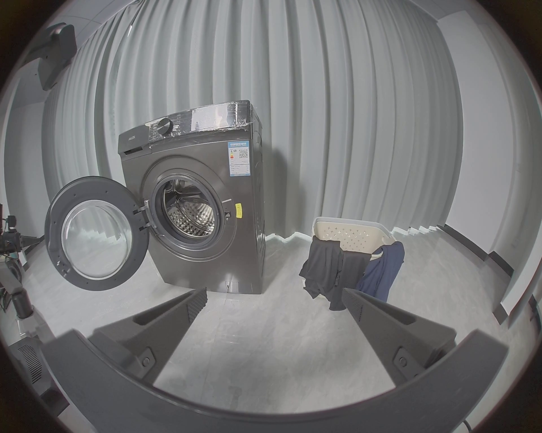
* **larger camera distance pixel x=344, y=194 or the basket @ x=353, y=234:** pixel x=344, y=194
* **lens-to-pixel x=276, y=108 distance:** 86 cm
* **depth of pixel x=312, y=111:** 85 cm
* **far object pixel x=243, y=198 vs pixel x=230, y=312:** pixel x=230, y=312
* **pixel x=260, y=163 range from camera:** 68 cm
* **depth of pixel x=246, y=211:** 52 cm
